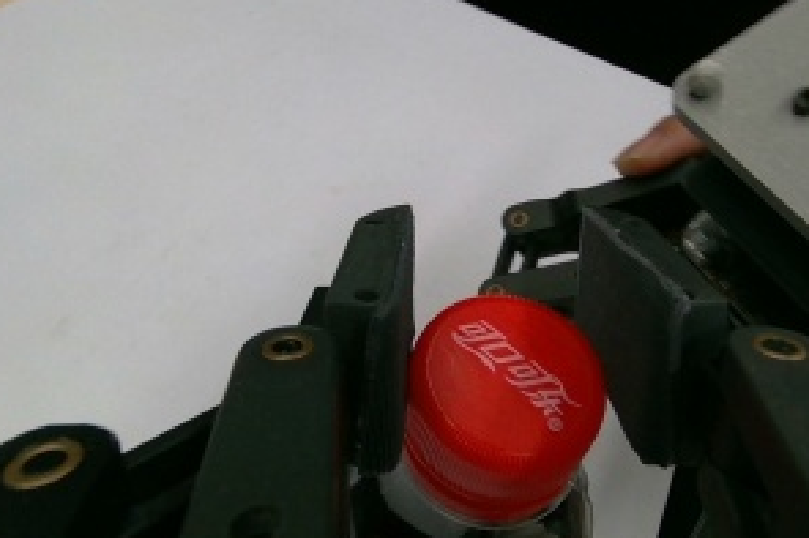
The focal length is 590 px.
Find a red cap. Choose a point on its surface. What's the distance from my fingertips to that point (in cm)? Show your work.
Where the fingertips would meet: pixel (510, 285), depth ≈ 11.2 cm
Red cap: pixel (506, 383), depth ≈ 9.4 cm
Ahead = object depth - fingertip depth = 9.4 - 11.2 = -1.8 cm
Right of the fingertips ≈ -0.2 cm
Down from the fingertips ≈ 1.5 cm
Straight-line distance = √(ahead² + right² + down²) = √((-1.8)² + (-0.2)² + 1.5²) = 2.4 cm
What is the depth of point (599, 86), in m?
0.459
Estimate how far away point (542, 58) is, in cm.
46.7
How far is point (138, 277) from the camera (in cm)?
28.8
